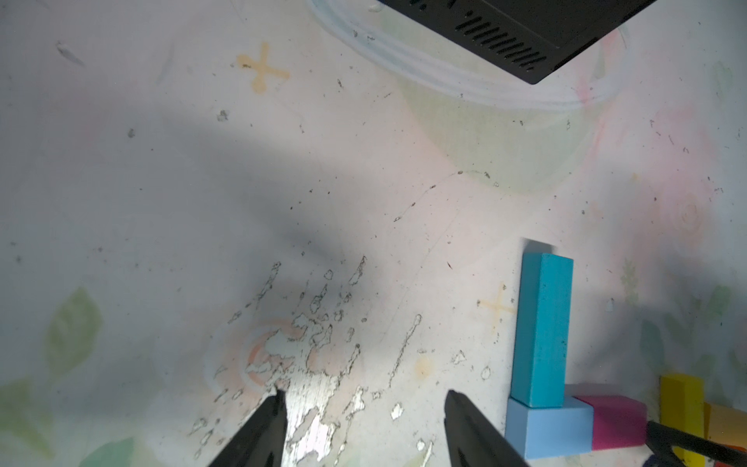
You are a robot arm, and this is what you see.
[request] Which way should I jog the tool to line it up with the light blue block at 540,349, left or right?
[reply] right
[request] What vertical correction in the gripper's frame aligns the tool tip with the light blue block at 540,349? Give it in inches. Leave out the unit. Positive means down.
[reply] 1.5
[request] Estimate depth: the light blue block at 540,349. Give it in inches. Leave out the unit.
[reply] 6.3
